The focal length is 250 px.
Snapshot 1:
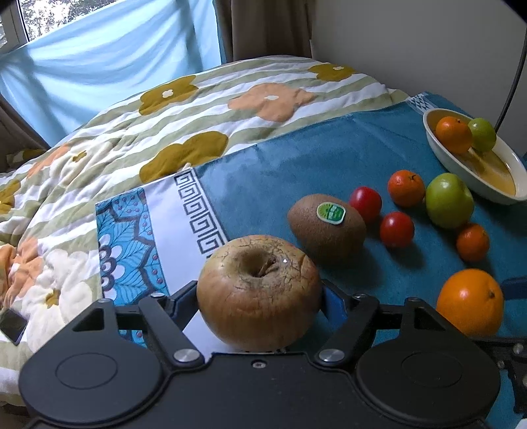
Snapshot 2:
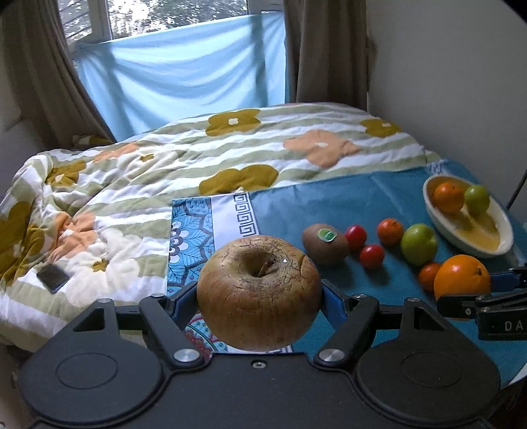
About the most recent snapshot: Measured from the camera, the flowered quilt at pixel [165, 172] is 85.5 centimeters away.
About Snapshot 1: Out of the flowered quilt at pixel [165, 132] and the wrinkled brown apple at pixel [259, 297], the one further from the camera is the flowered quilt.
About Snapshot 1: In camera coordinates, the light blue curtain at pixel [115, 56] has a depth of 90.8 centimeters.
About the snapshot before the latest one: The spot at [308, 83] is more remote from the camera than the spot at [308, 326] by 69.8 centimeters.
